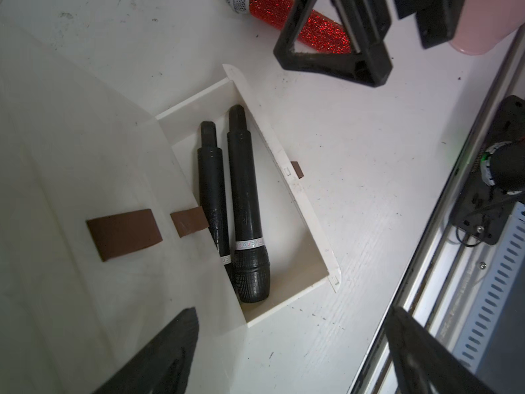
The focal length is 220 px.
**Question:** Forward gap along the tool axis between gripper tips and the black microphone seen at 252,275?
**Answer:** 13.5 cm along the approach axis.

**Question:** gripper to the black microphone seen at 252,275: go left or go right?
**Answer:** From what I can see, left.

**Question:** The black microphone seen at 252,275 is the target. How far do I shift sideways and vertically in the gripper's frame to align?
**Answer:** It's 5.0 cm to the left and 11.5 cm down in the gripper's frame.

